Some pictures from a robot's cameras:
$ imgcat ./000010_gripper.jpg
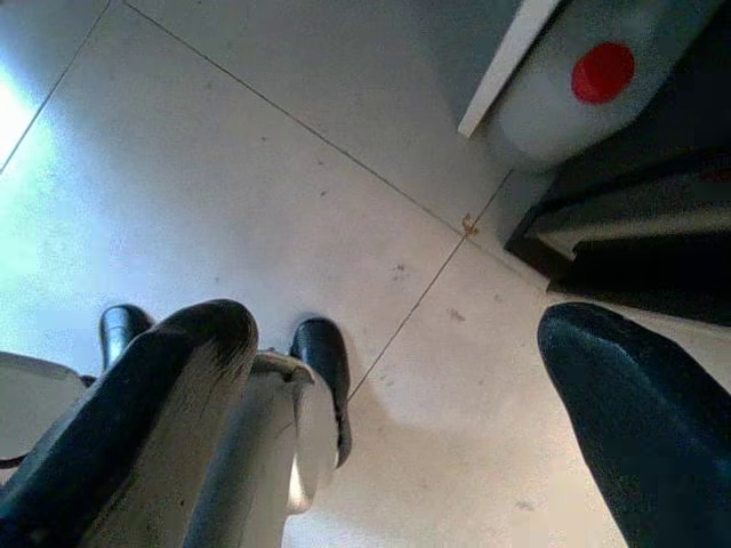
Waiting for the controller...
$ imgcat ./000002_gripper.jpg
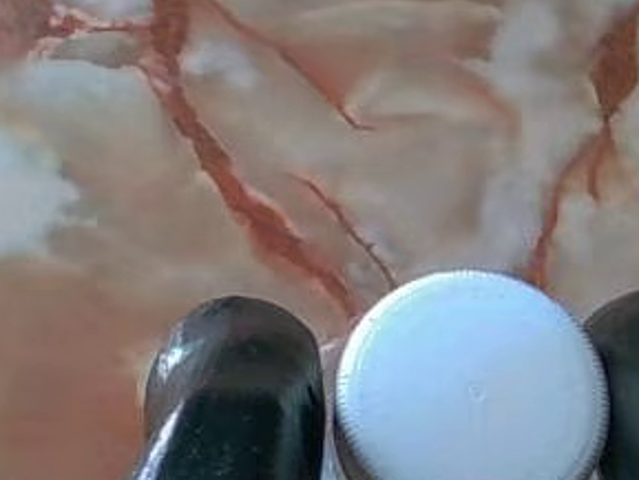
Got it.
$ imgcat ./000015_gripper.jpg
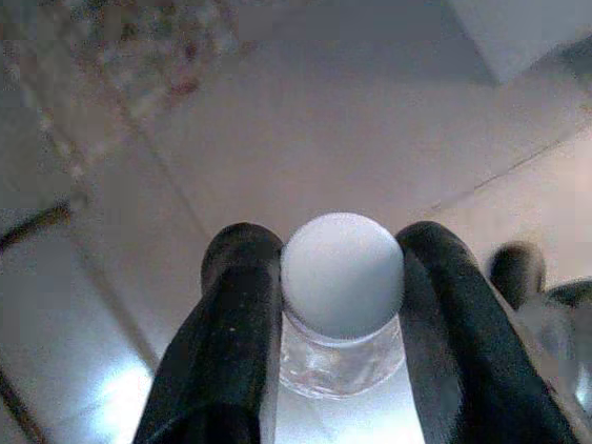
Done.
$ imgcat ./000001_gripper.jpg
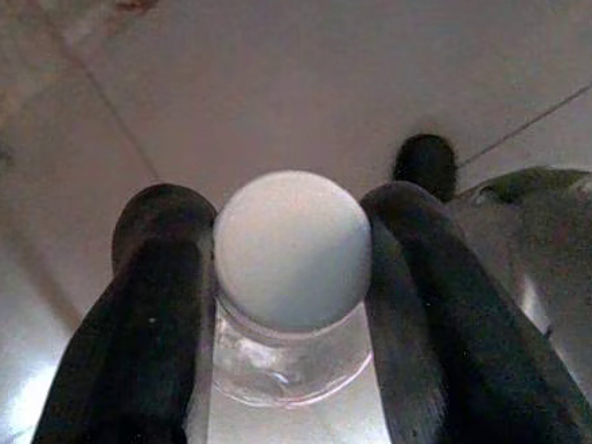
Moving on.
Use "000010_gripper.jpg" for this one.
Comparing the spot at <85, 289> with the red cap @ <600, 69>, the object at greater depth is the spot at <85, 289>.
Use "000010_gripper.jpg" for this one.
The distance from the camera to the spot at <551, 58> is 0.42m.
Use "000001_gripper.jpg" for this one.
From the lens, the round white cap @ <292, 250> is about 0.09m away.
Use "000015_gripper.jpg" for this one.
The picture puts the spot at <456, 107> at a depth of 0.61m.
